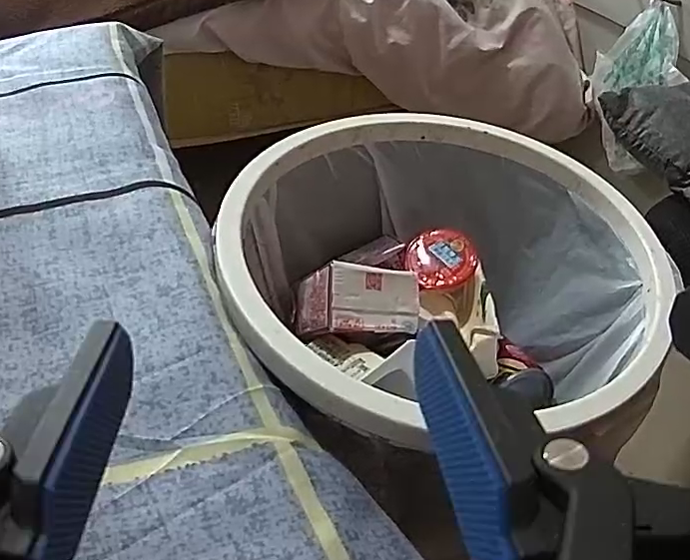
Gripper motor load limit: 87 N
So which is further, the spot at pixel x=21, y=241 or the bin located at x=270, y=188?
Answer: My answer is the bin located at x=270, y=188.
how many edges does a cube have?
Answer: 12
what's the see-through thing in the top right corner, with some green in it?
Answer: a plastic bag
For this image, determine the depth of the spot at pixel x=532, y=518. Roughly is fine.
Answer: The depth is 3 in.
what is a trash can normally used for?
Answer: It holds rubbish until it's thrown out.
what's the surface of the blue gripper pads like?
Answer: ridged, with fine parallel grooves
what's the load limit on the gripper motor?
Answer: 87 N
